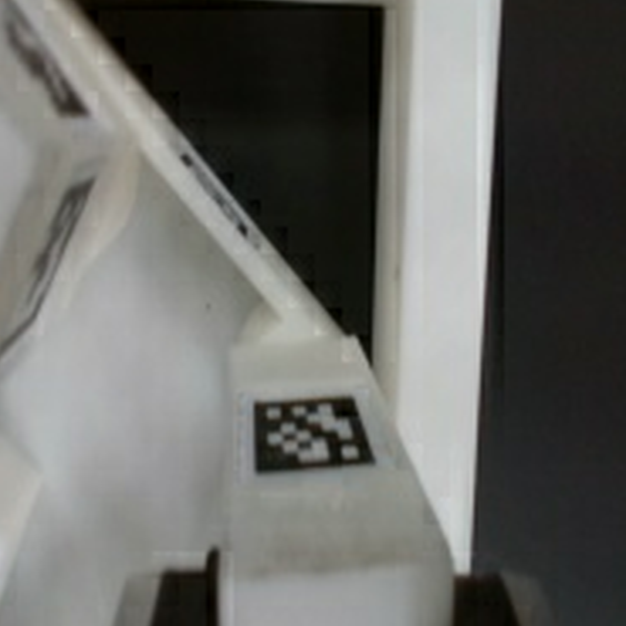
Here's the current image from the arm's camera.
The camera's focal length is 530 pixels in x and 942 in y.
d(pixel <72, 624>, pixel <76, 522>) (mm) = 19
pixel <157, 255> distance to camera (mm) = 150
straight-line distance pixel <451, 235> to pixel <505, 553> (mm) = 76
